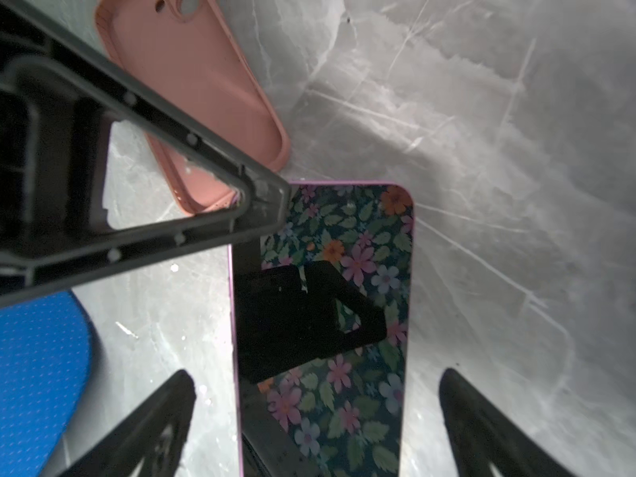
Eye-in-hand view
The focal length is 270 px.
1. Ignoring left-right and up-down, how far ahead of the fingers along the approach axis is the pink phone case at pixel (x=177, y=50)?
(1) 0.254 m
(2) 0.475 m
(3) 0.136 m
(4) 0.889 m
(3) 0.136 m
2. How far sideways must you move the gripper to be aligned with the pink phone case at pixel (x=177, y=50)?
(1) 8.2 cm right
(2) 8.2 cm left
(2) 8.2 cm left
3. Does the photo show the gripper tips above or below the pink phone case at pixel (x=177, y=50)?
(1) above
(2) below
(2) below
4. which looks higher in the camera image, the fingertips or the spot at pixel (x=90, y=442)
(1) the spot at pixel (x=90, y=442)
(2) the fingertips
(2) the fingertips
